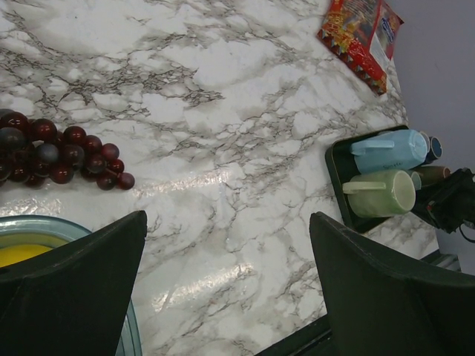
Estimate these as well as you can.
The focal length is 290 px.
in the image, relative to the marble at pixel column 221, row 99, is the blue mug at pixel column 401, row 148 left or right?
A) left
B) right
-> B
Would the tray at pixel column 338, row 159 have to shift to the right or to the left to be centred horizontally in the shot?
A) right
B) left
-> B
The green mug at pixel column 384, row 193 is the target. Which way does the marble at pixel column 221, row 99 have to move in the image to reach it, right or left?
A) left
B) right
-> B
As the frame is displayed, does the marble at pixel column 221, row 99 sit down or up from the tray at pixel column 338, row 159?
A) down
B) up
-> B
Judging by the image, which way, down or up, should the green mug at pixel column 384, row 193 go to reach the marble at pixel column 221, row 99?
A) down
B) up
-> B
